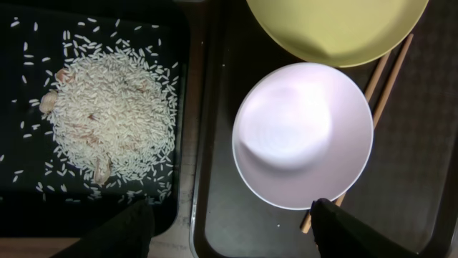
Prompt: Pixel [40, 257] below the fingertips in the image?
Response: yes

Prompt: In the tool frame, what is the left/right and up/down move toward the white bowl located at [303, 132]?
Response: 0.073 meters right and 0.034 meters down

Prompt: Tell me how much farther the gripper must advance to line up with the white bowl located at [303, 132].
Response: 0.137 meters

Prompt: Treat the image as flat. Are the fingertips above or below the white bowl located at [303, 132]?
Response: below

